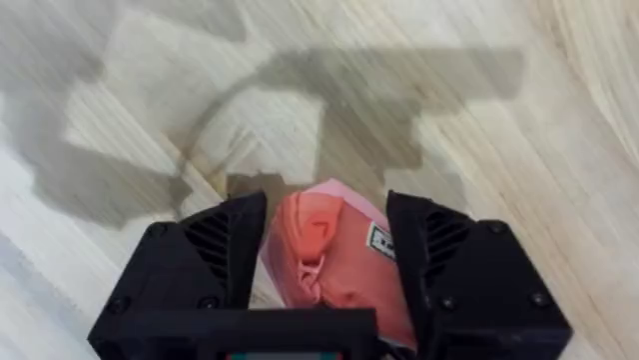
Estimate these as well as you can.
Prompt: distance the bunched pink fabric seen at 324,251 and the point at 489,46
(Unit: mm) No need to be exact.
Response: 161

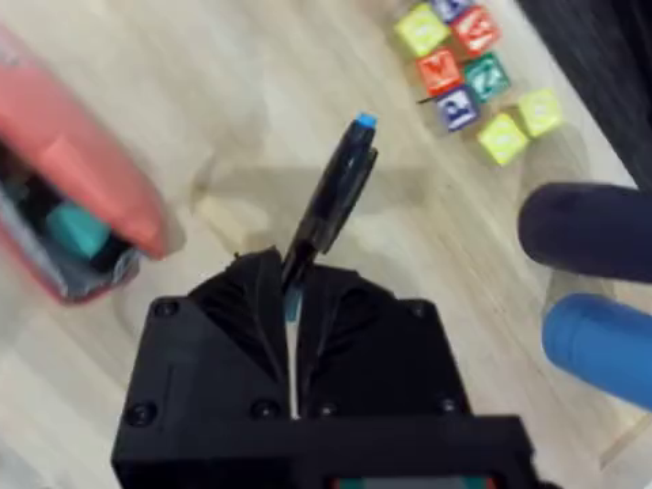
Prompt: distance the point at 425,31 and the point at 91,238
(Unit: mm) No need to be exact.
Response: 284

